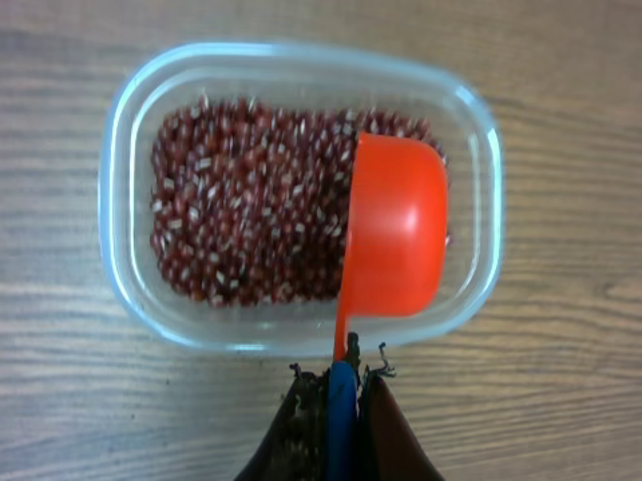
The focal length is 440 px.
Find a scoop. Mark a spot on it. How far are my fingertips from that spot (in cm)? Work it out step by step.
Where the fingertips would meet: at (352, 397), depth ~ 9.5 cm
Scoop: at (400, 195), depth ~ 11.9 cm
Ahead = object depth - fingertip depth = 11.9 - 9.5 = 2.4 cm
Right of the fingertips ~ 1.3 cm
Down from the fingertips ~ -4.7 cm
Total distance = sqrt(ahead**2 + right**2 + down**2) = sqrt(2.4**2 + 1.3**2 + (-4.7)**2) = 5.4 cm
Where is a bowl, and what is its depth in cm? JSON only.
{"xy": [301, 75], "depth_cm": 17.4}
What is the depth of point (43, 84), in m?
0.20
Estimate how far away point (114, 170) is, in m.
0.15
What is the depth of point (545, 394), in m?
0.29
